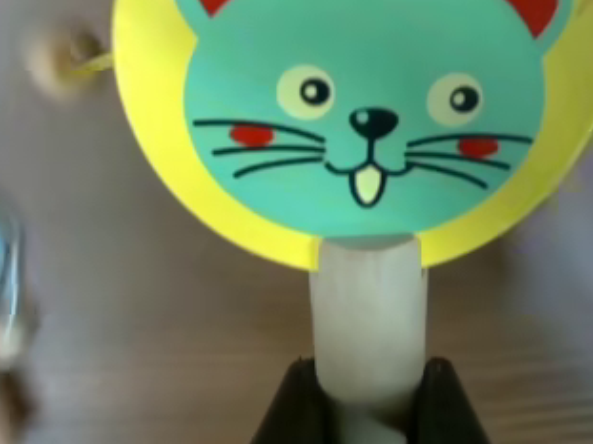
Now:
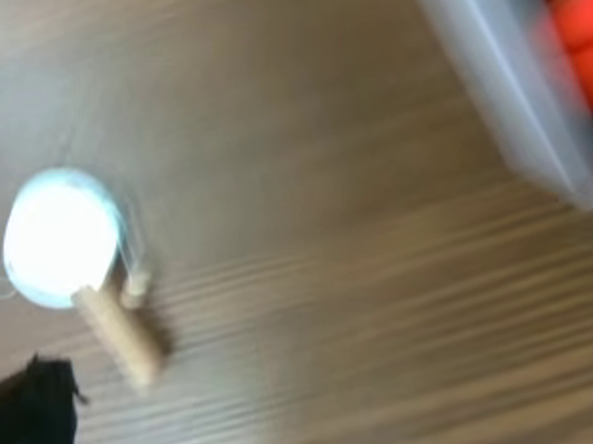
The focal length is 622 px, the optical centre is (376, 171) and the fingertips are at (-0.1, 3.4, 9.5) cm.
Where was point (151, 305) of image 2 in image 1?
[20, 369]
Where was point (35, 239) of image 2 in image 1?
out of view
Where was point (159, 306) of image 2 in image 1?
[28, 371]
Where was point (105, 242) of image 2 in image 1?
out of view
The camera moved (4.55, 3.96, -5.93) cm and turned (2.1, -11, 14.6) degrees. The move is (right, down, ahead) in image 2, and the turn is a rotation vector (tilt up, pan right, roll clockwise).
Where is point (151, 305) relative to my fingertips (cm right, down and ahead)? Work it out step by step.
In image 1: (20, 369)
Lens distortion: small
Corrected for the turn = (20, 369) rotated by (-2.1, 11, -14.6) degrees = (218, 442)
Disparity in y = 442 − 305 = 137 px
Pixels from centre = 442 − 171 = 271 px
Depth = (focal length × move down − pixels from centre × move ahead) / disparity = (622 × 3.96 − 271 × (-5.93)) / 137 = (2463.12 − (-1607.03)) / 137 = 4070.15 / 137 = 29.7 cm
Right of the camera = (x − centre x) × depth / focal length = (151 − 376) × 29.7 / 622 = -10.7 cm
Down from the camera = (y − centre y) × depth / focal length = (305 − 171) × 29.7 / 622 = 6.4 cm
From the fingertips = (right, down, depth) − fingertips = (-10.7, 6.4, 29.7) − (-0.1, 3.4, 9.5) = (-10.6, 3.0, 20.2) cm
Between the fingers? no
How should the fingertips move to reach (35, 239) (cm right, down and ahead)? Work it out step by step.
In image 1: out of view, so can't triangulate
Depth ≈ 28.5 cm
Right of the camera ≈ -15.8 cm
Down from the camera ≈ 3.2 cm
From the fingertips = (right, down, depth) − fingertips = (-15.8, 3.2, 28.5) − (-0.1, 3.4, 9.5) = (-15.7, -0.2, 19.0) cm
Between the fingers? no
